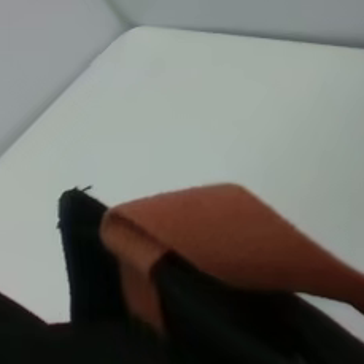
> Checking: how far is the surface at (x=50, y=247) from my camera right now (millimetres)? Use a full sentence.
As far as I can tell, the surface at (x=50, y=247) is 696 mm from the camera.
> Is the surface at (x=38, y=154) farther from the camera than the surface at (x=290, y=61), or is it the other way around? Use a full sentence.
In terms of distance to the camera, between the surface at (x=38, y=154) and the surface at (x=290, y=61) the larger belongs to the surface at (x=38, y=154).
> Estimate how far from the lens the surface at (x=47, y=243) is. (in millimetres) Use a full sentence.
The camera is separated from the surface at (x=47, y=243) by 703 mm.
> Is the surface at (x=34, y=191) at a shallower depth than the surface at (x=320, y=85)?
no
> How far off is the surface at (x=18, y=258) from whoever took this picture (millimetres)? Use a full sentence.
From the lens, the surface at (x=18, y=258) is about 710 mm away.
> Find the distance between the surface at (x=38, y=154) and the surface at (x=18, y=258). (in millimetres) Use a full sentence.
The segment joining the surface at (x=38, y=154) and the surface at (x=18, y=258) has a length of 123 mm.
